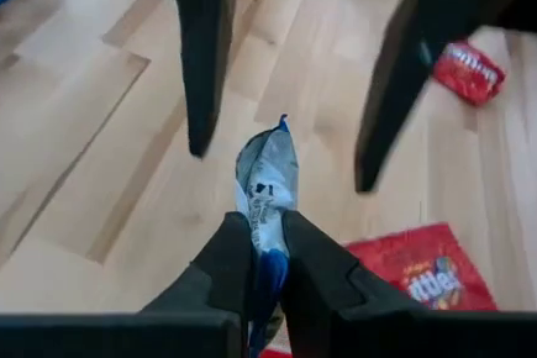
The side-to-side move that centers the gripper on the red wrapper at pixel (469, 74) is 21.0 centimetres right.
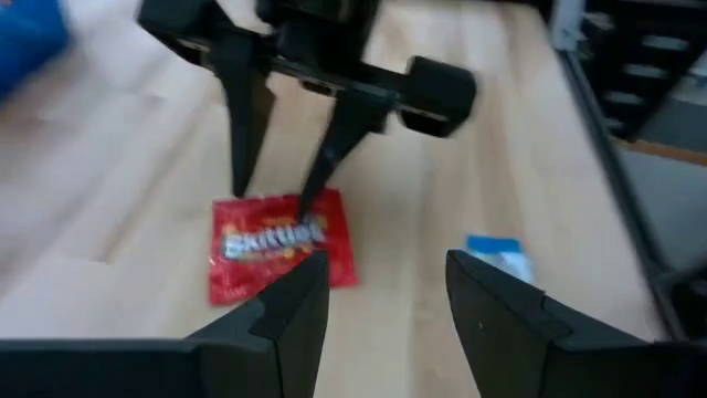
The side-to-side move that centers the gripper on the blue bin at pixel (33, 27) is 28.5 centimetres left.
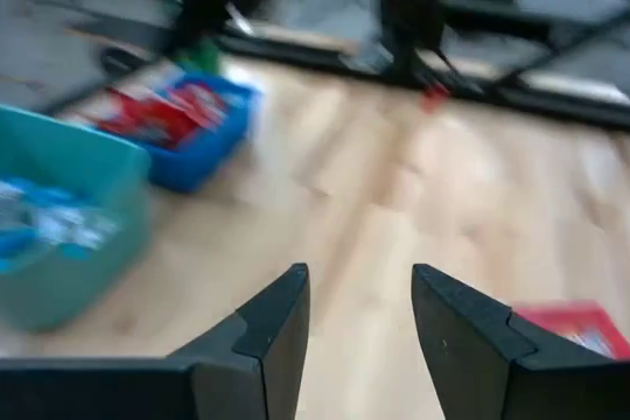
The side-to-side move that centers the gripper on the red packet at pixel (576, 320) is 17.7 centimetres right.
